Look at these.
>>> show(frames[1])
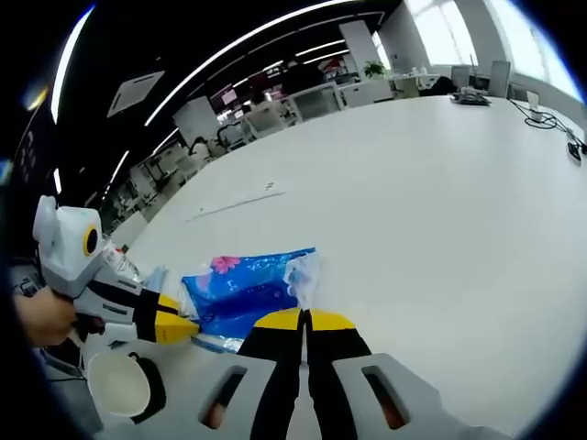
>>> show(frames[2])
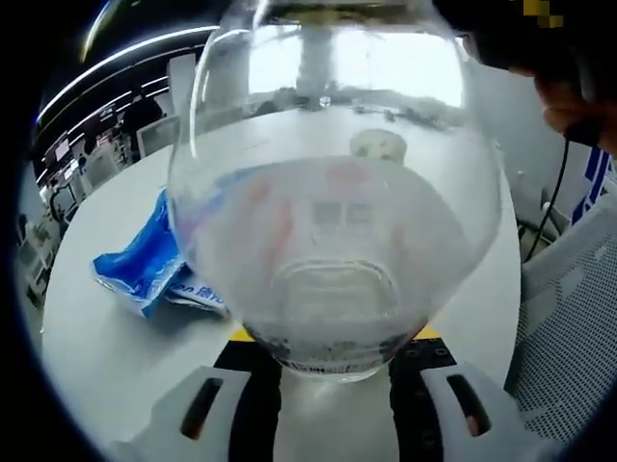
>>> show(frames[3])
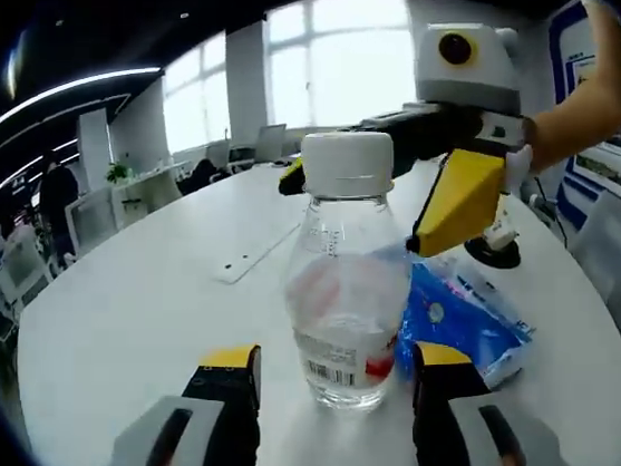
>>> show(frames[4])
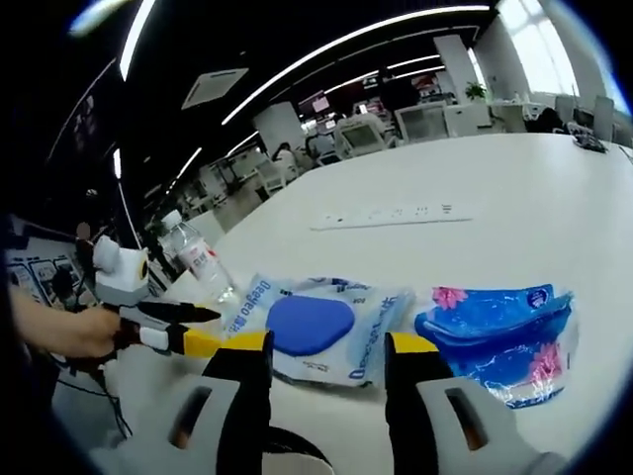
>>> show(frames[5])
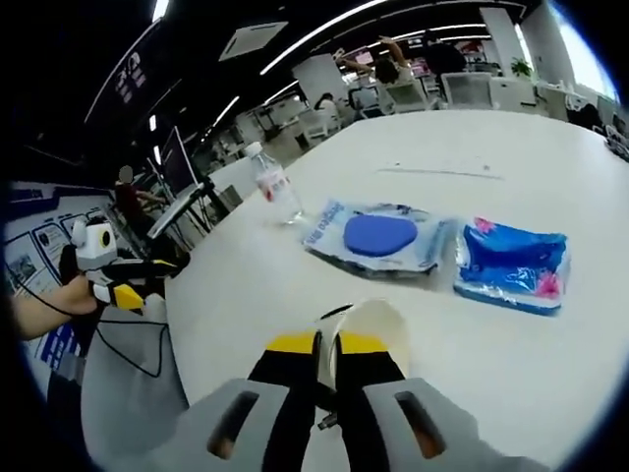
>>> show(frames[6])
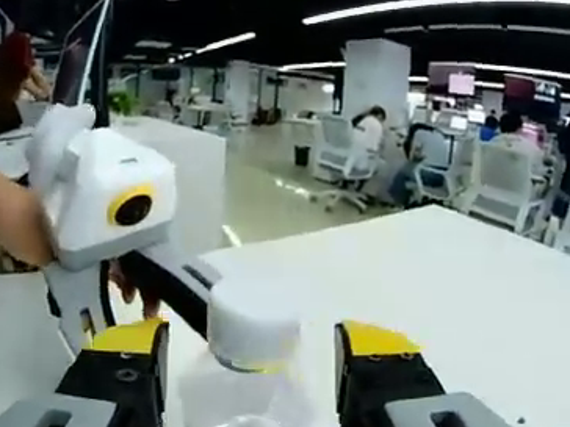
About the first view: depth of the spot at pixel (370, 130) Around 39.8 cm.
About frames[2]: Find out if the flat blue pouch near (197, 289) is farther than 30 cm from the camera No
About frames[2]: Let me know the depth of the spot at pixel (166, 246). About 14.1 cm.
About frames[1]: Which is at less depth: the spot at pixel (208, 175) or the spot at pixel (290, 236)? Pretty sure it's the spot at pixel (290, 236).
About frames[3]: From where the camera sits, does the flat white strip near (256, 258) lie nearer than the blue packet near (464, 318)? No
